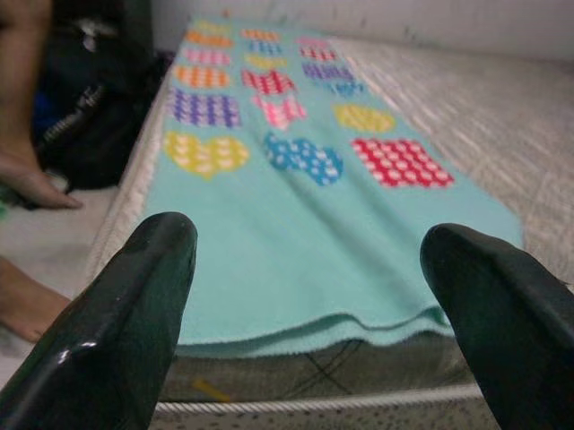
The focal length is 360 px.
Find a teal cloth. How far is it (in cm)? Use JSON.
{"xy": [309, 266], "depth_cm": 34.6}
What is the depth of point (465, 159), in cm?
62.5
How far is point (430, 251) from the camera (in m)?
0.099
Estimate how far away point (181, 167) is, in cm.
45.7
